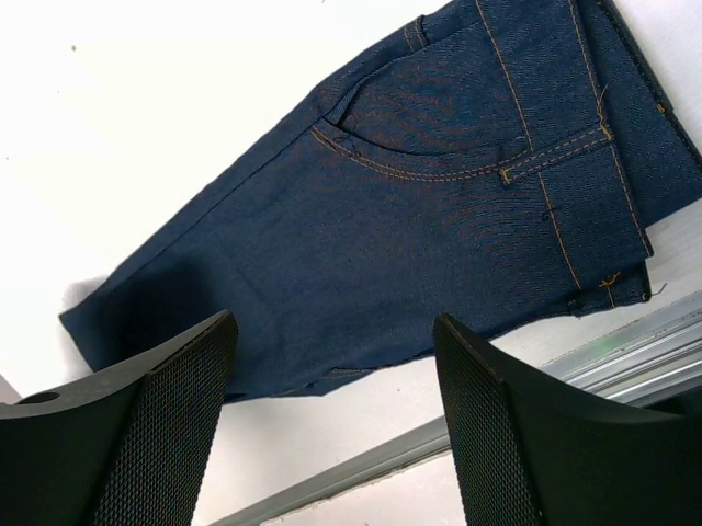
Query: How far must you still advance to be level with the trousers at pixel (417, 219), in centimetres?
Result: 13.0
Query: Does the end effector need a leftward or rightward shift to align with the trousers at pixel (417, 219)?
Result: right
